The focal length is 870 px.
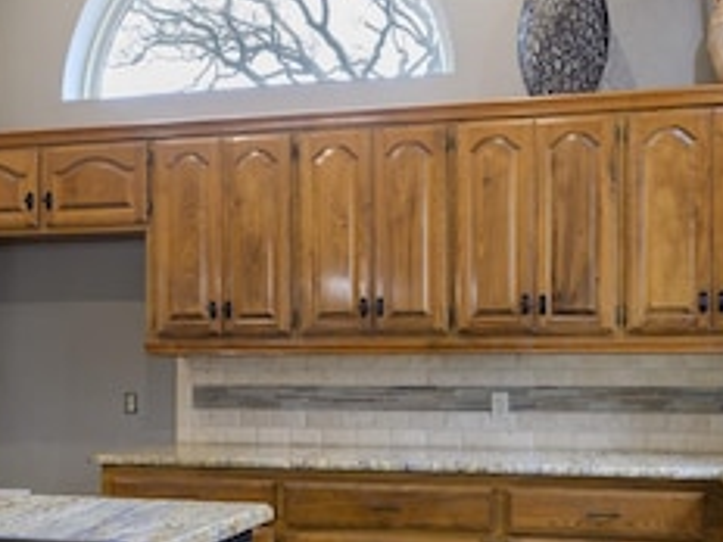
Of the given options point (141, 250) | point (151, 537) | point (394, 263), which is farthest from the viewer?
point (141, 250)

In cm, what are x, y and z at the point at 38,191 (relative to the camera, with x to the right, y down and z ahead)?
(-132, -30, 379)

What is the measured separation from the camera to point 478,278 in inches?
128

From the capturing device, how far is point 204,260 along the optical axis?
355cm

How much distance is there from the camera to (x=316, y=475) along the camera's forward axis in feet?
10.0

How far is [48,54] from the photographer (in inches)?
169

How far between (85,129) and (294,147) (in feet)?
2.95

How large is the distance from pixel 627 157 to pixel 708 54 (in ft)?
2.07

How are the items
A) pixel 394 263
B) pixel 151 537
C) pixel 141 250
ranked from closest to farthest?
1. pixel 151 537
2. pixel 394 263
3. pixel 141 250

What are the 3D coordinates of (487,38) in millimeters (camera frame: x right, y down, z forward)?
(541, -943, 3711)

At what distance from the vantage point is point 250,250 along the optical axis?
3505 mm

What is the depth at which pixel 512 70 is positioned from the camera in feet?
12.0

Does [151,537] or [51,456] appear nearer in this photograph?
[151,537]

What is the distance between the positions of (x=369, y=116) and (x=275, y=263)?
0.67 meters

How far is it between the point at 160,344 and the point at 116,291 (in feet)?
1.82

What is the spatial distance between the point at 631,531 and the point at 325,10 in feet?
8.59

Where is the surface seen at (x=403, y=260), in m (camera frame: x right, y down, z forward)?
(0.17, -0.03, 3.33)

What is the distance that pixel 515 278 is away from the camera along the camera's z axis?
3.21 m

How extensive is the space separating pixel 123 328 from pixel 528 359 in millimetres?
1820

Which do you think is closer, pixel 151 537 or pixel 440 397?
pixel 151 537

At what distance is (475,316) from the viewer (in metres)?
3.24

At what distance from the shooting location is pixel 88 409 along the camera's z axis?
4.01m

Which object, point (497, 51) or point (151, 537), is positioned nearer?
point (151, 537)
